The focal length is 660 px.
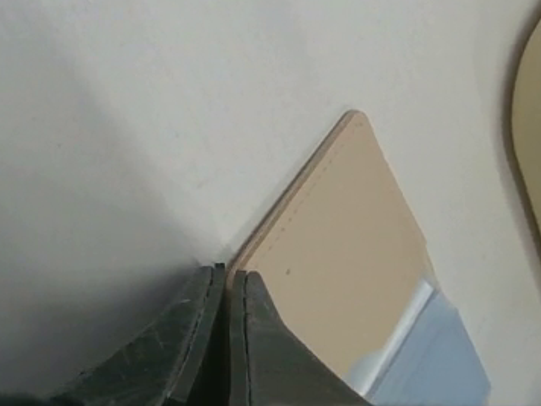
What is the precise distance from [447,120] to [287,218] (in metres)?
0.08

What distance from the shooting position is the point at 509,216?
26.3 cm

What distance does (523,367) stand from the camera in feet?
1.00

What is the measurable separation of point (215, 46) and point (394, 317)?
4.32 inches

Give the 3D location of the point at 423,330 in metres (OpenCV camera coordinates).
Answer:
(0.052, 0.043, 0.225)

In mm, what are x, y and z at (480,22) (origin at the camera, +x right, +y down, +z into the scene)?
(70, -60, 221)

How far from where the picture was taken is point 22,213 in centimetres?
11.7

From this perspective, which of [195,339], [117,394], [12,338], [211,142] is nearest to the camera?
[117,394]

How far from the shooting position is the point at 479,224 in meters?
0.24

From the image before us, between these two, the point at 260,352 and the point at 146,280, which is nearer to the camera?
the point at 260,352

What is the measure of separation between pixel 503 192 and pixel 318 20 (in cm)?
12.7

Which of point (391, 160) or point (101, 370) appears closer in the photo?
point (101, 370)

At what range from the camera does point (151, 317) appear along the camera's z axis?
0.14 meters

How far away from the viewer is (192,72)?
0.14m

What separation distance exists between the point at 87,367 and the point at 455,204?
144 mm

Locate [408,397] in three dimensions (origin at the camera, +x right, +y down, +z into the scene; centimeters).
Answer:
(4.6, 6.6, 22.3)

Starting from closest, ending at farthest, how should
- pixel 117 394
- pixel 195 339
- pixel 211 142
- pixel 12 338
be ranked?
pixel 117 394
pixel 195 339
pixel 12 338
pixel 211 142

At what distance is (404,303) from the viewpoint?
213mm

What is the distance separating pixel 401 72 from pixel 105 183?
10.1 cm

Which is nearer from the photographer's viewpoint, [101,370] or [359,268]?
[101,370]

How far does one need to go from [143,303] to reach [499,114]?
0.16 m

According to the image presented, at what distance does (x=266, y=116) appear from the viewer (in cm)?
15.7

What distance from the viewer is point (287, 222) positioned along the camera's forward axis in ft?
0.54
